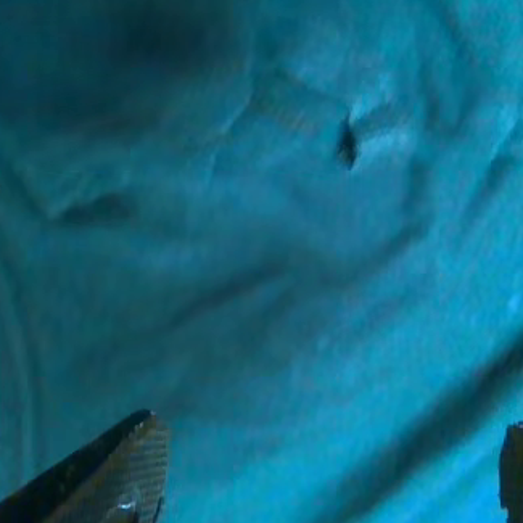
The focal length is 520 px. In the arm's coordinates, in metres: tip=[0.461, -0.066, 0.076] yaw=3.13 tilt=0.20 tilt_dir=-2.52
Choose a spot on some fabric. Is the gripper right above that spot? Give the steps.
Fabric: at (356, 211)
Where the gripper would land: (295, 279)
Gap right in the picture ≈ 0.019 m
Gap up in the picture ≈ 0.021 m
Picture right, in the arm's axes = (cos(yaw), sin(yaw)) = (cos(3.13), sin(3.13)) = (-1.000, 0.012)
Picture up, in the arm's axes = (-sin(yaw), cos(yaw)) = (-0.012, -1.000)
Move = gap right · picture right + gap up · picture up = 0.019 · (-1.000, 0.012) + 0.021 · (-0.012, -1.000) = (-0.019, -0.021) m
New position = tip + move = (0.461, -0.066) + (-0.019, -0.021) = (0.442, -0.087) m
Length of the move = √((-0.019)² + (-0.021)²) = 0.028 m
Lined up (within 0.02 m)? 0.028 ≥ 0.02, so no
